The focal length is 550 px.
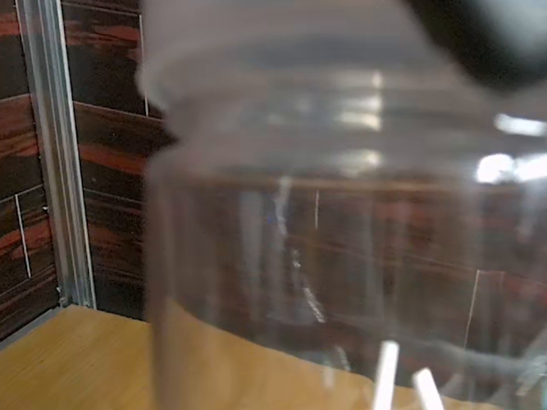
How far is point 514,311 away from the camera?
106mm

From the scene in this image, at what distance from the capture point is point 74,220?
33.51 inches

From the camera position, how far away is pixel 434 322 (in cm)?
10.9

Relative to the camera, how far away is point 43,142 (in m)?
0.818

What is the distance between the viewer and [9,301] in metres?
0.795

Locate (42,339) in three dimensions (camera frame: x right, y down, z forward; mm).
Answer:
(-284, 166, 767)

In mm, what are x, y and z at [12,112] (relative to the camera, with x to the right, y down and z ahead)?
(-306, -99, 777)

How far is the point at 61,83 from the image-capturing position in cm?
80.4

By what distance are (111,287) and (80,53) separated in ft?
1.003

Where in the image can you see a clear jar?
[411,280]

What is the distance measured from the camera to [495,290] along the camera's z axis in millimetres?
107

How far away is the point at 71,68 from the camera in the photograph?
799mm

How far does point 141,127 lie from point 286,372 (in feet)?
2.248
